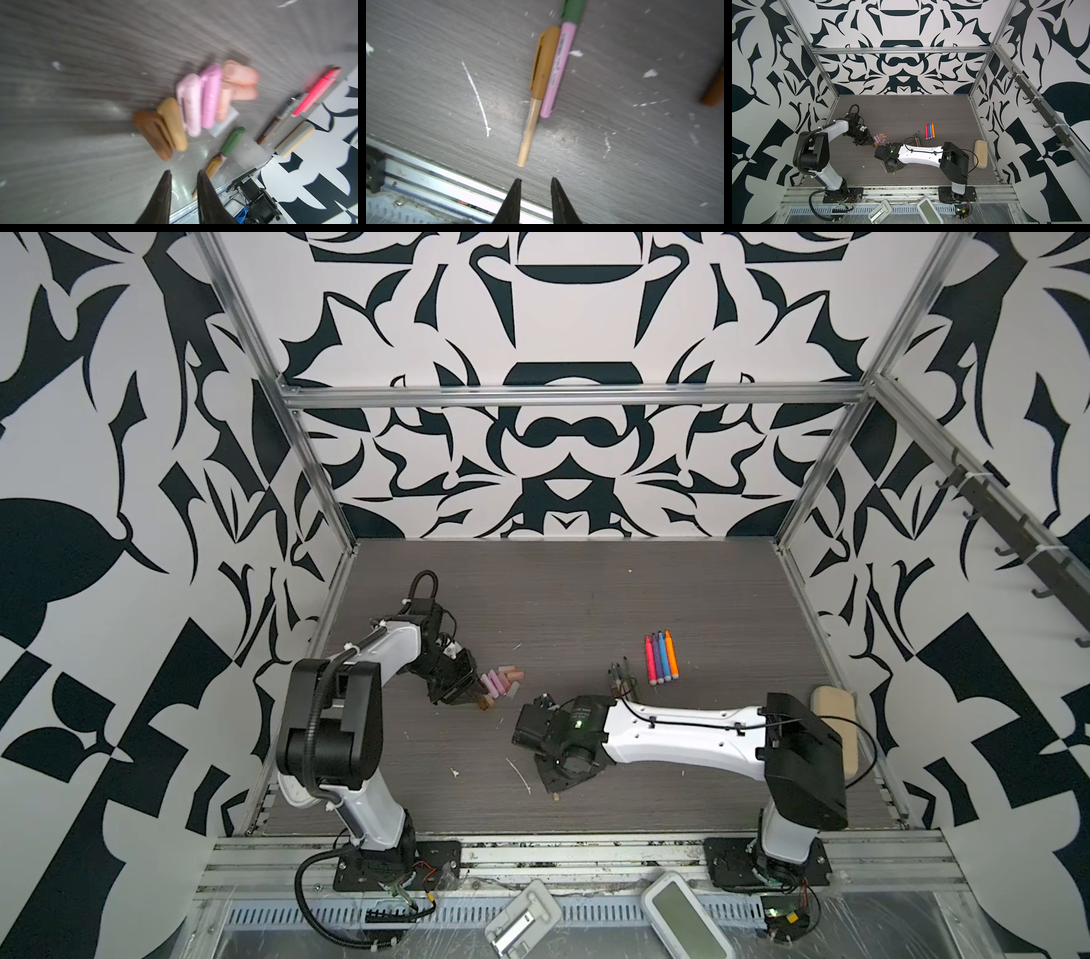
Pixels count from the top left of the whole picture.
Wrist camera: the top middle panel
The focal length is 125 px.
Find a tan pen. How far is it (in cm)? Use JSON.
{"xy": [530, 131], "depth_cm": 13.3}
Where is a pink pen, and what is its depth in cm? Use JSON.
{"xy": [556, 71], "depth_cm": 11.3}
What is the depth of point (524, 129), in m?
0.141
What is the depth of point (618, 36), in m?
0.112
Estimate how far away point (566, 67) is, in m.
0.122
